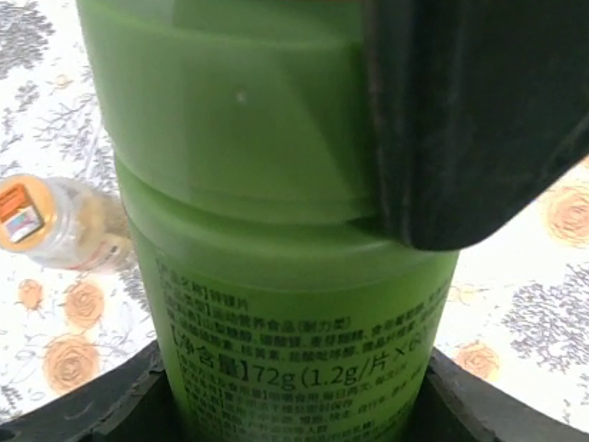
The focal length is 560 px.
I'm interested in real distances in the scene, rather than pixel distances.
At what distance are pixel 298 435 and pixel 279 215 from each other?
0.145 feet

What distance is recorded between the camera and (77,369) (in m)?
0.357

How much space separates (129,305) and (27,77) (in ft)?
0.570

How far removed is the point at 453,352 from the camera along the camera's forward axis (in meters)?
0.324

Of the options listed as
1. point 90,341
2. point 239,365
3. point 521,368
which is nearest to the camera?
point 239,365

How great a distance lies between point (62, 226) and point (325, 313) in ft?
0.785

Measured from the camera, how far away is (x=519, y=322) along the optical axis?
1.052 ft

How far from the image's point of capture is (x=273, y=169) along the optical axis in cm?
5.6

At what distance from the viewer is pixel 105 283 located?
1.186 feet

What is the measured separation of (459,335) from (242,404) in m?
0.266

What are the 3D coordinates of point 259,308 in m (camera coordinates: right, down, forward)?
(-0.004, 0.011, 0.069)

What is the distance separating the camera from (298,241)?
6.2cm

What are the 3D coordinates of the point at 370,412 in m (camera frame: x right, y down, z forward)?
(0.012, 0.031, 0.088)

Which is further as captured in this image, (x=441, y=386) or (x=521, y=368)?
(x=521, y=368)

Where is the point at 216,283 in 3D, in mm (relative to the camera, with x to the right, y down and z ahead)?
(-10, 8, 69)

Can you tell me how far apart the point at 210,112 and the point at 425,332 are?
49 mm

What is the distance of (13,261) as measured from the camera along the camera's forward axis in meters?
0.374

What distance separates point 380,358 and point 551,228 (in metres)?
0.283

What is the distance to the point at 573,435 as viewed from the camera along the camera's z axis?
74 mm

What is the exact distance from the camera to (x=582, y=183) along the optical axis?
0.326 metres

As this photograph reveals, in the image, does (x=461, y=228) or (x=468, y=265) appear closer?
(x=461, y=228)

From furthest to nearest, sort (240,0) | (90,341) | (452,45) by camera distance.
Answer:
(90,341)
(240,0)
(452,45)

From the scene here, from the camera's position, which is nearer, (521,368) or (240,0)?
(240,0)
